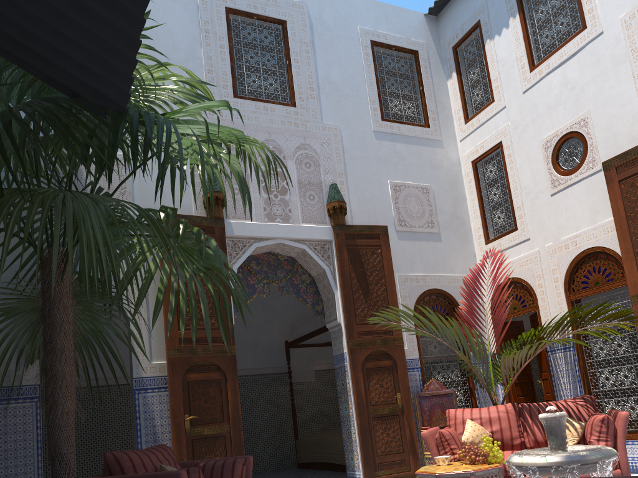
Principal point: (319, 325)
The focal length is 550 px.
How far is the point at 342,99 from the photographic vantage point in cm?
568

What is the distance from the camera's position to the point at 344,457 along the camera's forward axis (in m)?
6.11

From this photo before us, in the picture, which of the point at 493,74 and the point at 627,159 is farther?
the point at 493,74

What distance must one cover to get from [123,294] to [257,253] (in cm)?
169

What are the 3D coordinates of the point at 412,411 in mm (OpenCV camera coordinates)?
(881, 814, 5128)

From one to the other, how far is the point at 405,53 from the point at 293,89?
5.49 feet

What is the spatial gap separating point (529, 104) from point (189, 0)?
11.1 feet

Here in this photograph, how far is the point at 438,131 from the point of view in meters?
6.15

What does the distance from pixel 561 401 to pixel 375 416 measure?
1.61m

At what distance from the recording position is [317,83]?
18.3ft

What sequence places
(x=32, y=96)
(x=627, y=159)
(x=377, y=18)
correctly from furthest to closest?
1. (x=377, y=18)
2. (x=627, y=159)
3. (x=32, y=96)

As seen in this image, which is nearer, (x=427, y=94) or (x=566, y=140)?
(x=566, y=140)

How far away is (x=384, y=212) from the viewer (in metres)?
5.61

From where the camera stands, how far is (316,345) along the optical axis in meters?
7.77

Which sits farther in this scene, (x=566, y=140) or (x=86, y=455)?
(x=86, y=455)

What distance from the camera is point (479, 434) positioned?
13.1 feet

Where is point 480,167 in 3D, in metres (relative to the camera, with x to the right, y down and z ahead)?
(1.81, -1.77, 6.10)

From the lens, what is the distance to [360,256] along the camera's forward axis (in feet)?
17.3

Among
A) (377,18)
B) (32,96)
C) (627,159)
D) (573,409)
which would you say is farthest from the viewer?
(377,18)

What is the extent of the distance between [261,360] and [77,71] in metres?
5.65

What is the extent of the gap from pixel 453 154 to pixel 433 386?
2.72m

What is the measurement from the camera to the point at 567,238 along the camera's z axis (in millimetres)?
4947

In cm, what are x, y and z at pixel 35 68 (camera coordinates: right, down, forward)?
(-119, -108, 230)
